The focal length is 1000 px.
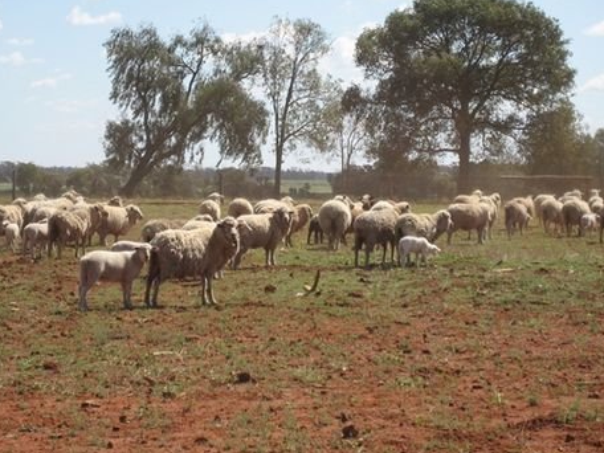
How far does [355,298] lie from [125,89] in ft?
155

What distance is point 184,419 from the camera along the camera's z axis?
8695mm

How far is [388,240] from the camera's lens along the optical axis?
20310 mm

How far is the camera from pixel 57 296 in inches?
614

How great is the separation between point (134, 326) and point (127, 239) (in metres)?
14.6

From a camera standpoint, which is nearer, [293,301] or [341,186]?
[293,301]

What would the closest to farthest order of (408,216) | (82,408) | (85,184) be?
(82,408), (408,216), (85,184)

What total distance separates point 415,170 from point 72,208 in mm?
37542

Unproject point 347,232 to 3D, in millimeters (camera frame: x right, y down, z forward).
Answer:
(1143, 148, 25157)

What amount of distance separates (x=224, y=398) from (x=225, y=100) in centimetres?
5229

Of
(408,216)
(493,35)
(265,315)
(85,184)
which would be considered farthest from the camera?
(85,184)

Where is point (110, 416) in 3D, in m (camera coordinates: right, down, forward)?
(-1.67, 1.66, 8.76)

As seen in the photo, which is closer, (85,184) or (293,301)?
(293,301)

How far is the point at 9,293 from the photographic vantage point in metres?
15.8

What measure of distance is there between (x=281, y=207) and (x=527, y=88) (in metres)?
37.8

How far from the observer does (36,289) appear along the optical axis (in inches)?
642

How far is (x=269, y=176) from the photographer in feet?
238

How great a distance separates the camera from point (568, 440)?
26.7 ft

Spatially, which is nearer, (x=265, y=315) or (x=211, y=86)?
(x=265, y=315)

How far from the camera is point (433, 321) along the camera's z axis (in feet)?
44.2

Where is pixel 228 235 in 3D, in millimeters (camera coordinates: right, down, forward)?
(-1127, 132, 15377)

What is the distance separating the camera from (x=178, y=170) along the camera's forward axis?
2475 inches

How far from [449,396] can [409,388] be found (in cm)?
47
